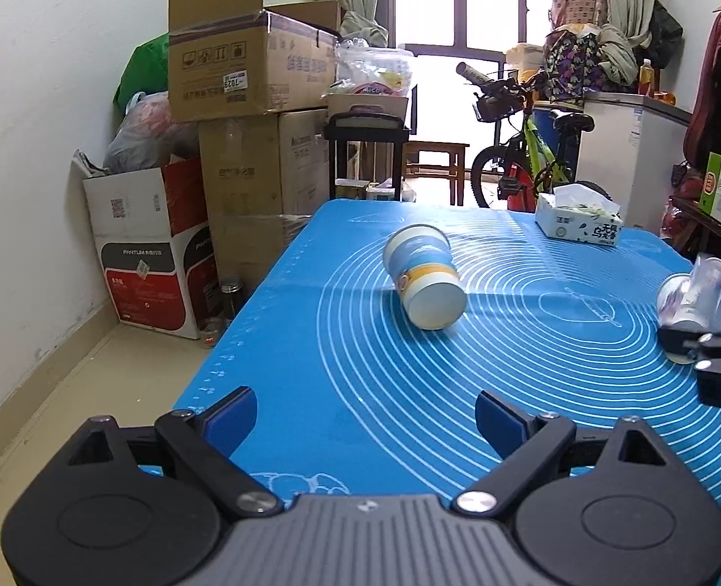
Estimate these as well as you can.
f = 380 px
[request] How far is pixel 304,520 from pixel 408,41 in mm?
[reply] Approximately 3100 mm
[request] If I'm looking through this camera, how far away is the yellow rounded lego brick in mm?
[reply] This image doesn't seem to have a yellow rounded lego brick in it.
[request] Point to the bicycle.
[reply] 529,147
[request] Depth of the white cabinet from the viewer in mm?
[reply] Approximately 1106 mm
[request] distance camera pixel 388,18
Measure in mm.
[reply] Approximately 1737 mm
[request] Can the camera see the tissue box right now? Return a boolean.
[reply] True
